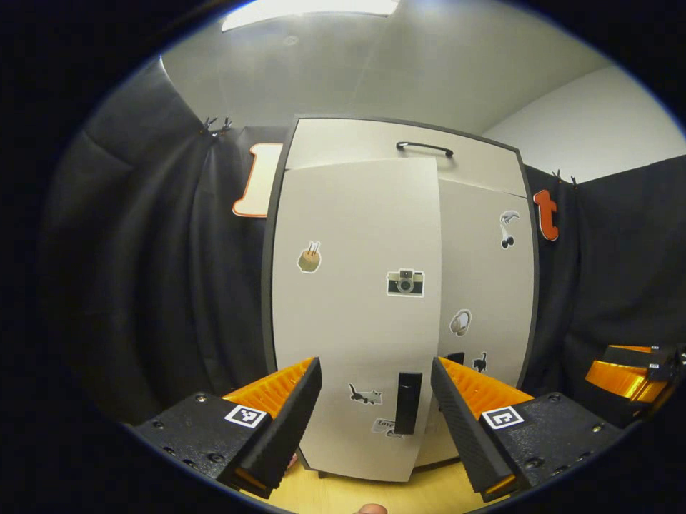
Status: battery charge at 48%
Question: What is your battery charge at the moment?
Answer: My battery charge is at 48%.

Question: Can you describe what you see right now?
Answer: I see a pale cabinet with dark edges and several stickers on its doors, with black curtains on both sides and my black and orange gripper fingers in front of it.

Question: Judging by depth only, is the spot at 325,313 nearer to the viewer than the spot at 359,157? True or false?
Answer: True.

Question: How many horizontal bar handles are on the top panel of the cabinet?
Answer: One.

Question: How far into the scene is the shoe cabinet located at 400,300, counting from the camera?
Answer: ~10.7 inches.

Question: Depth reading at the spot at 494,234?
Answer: ~14.0 inches.

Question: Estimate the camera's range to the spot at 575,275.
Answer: ~25.7 inches.

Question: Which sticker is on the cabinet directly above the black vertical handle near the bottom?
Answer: The camera sticker.

